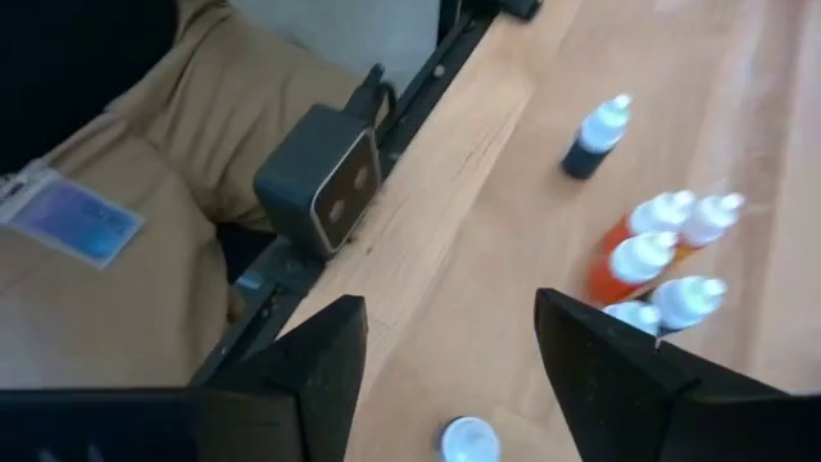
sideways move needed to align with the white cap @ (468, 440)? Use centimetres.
Right 0.6 cm

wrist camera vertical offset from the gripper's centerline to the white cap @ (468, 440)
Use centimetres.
Down 4.6 cm

